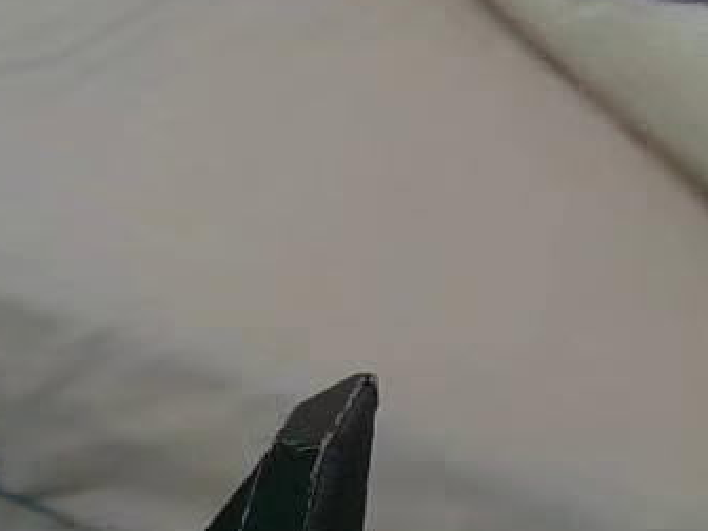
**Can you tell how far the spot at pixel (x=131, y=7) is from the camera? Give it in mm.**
It's 396 mm away.

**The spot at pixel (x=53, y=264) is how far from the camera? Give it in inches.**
Its depth is about 12.5 in.

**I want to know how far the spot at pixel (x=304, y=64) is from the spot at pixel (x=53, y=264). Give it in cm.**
It comes to 13.0 cm.

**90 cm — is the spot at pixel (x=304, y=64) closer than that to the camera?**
yep

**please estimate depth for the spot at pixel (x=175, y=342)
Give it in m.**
I'd estimate 0.297 m.

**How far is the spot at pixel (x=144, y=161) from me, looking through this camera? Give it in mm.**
Roughly 340 mm.

